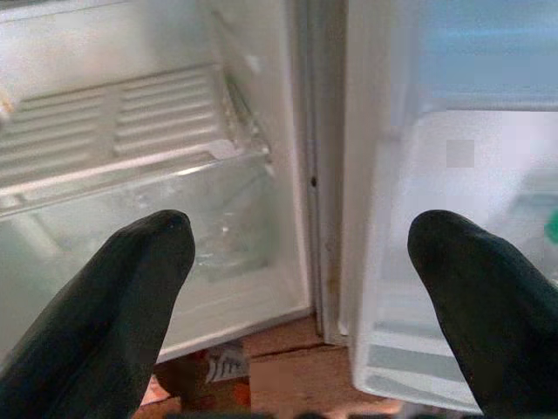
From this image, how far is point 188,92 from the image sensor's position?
446 millimetres

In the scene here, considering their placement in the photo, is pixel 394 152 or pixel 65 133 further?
pixel 65 133

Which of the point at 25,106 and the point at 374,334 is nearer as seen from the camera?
the point at 374,334

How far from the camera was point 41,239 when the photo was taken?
445 millimetres

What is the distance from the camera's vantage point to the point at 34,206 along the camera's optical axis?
0.38m

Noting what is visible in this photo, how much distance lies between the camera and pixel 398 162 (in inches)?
6.95

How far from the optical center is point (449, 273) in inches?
3.28

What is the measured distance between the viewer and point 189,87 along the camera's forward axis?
0.46 meters

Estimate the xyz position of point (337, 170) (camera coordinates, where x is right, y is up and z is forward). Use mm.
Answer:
(47, 31, 294)

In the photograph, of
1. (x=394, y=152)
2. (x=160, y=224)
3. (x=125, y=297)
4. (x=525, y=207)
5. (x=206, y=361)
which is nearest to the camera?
(x=125, y=297)

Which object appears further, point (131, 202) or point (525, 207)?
point (131, 202)

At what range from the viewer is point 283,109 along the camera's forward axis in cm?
26.3

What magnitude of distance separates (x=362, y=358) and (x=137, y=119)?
354 millimetres

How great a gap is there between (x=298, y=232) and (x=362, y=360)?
13.6 centimetres

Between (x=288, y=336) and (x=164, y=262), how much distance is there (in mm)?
469

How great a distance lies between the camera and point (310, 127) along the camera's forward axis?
0.27m

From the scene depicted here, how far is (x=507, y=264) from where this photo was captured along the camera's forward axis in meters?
0.07

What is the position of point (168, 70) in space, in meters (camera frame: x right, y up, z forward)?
(-0.164, 0.202, 0.519)

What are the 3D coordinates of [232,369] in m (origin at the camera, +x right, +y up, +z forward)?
(-0.090, -0.300, 0.659)

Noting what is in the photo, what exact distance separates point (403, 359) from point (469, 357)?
0.881 feet

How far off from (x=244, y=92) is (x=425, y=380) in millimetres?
349

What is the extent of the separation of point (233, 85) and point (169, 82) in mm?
92

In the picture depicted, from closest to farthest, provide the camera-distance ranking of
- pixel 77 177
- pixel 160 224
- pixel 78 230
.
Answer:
pixel 160 224, pixel 77 177, pixel 78 230
